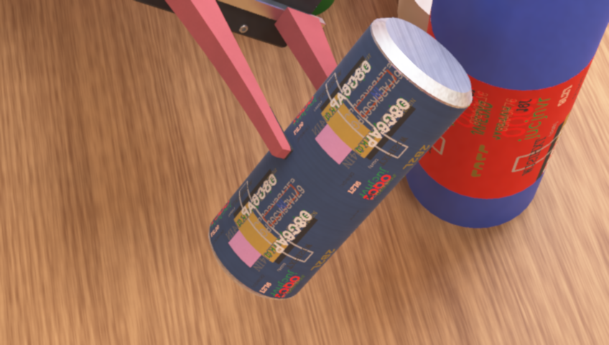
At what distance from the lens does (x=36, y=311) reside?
59.9cm

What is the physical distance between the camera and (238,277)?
1.458 feet

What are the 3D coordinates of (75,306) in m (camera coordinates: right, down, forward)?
(-0.139, 0.081, 0.600)

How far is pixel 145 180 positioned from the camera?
0.643m

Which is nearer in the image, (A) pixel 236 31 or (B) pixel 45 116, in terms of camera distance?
(A) pixel 236 31

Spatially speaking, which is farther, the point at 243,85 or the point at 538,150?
the point at 538,150

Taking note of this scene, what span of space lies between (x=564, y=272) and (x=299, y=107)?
0.670 feet

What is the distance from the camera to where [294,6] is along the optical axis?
53.4 cm

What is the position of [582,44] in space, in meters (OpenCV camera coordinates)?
(0.131, -0.060, 0.468)

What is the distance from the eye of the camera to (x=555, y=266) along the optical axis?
2.010 feet

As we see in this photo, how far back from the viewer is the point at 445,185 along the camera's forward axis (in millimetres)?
592

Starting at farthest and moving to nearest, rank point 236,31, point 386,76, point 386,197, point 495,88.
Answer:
point 386,197, point 236,31, point 495,88, point 386,76

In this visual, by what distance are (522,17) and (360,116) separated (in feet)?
0.322

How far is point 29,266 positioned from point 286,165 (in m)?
0.258

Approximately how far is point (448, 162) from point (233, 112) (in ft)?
0.550

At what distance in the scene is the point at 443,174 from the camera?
58.4 cm

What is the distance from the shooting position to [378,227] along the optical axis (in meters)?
0.626

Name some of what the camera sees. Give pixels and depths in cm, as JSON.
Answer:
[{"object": "can", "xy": [340, 158], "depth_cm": 40.8}]
